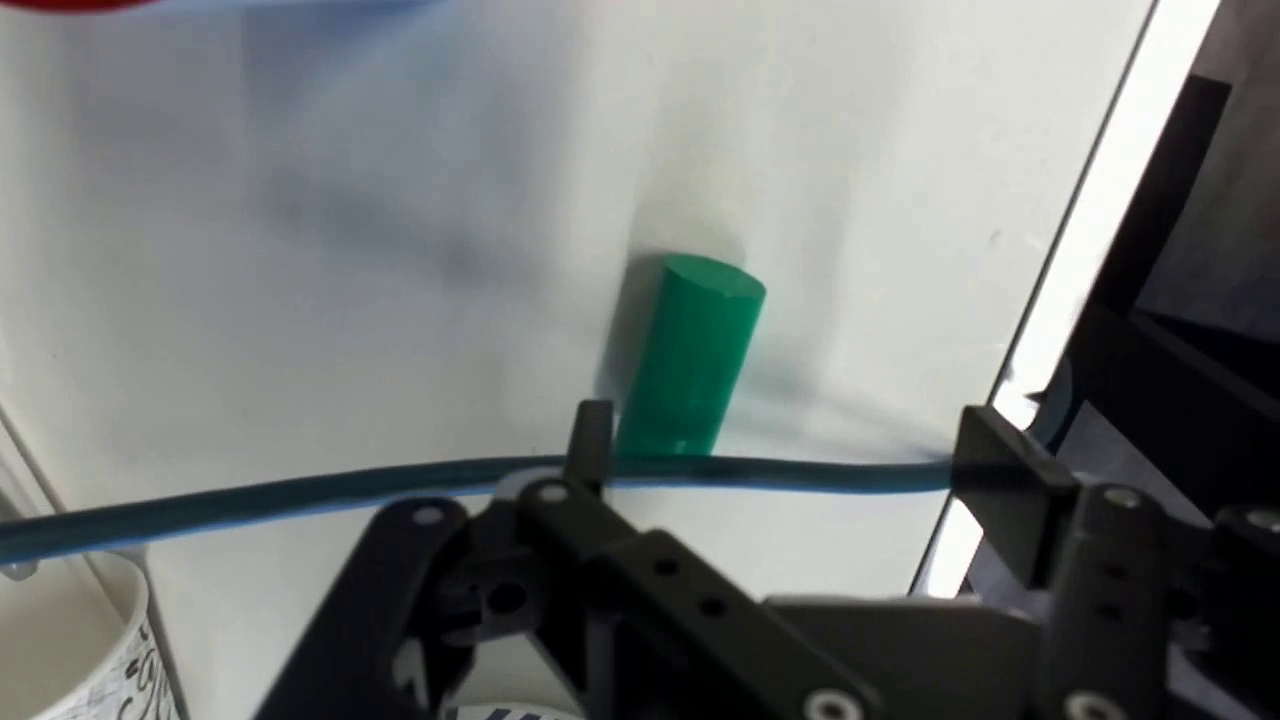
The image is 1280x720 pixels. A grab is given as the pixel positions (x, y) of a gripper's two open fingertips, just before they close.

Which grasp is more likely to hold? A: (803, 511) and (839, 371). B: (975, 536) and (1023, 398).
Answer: A

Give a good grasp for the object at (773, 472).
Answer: [[750, 499], [773, 376]]

